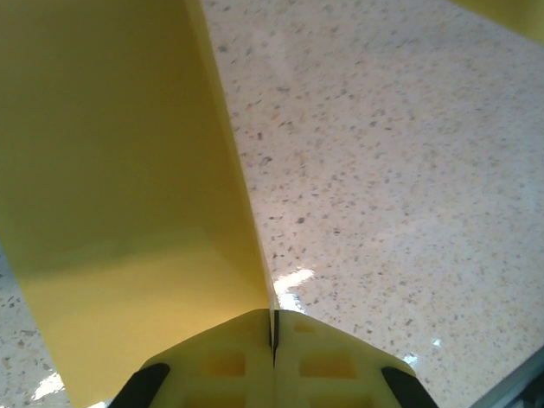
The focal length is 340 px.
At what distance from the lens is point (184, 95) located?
14.3cm

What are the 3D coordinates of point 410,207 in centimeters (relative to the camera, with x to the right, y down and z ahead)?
(8.7, 0.2, 21.2)

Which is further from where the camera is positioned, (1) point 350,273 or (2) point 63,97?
(1) point 350,273

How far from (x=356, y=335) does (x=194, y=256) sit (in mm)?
114

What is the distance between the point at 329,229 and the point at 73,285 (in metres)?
0.123

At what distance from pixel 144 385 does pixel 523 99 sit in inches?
12.35

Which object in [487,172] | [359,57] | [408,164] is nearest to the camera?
[359,57]

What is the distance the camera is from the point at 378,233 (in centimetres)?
20.1

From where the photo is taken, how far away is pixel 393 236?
0.207 metres

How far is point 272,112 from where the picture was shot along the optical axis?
16.5cm

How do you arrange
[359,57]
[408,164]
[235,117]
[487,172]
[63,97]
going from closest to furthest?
[63,97] < [235,117] < [359,57] < [408,164] < [487,172]

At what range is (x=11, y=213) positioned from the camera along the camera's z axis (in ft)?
0.394

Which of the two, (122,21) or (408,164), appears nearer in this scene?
(122,21)

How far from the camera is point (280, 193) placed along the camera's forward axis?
17.0cm

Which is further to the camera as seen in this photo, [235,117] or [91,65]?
[235,117]

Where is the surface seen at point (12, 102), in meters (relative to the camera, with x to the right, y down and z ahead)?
(-0.091, -0.036, 0.116)

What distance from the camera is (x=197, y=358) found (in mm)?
67

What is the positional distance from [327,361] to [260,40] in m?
0.142

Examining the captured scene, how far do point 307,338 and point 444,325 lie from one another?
0.209 metres

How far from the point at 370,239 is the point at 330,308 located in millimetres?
46

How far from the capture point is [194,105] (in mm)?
146

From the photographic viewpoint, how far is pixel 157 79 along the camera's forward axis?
138mm

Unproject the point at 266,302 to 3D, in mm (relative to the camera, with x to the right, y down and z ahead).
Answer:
(-3, 50, 171)
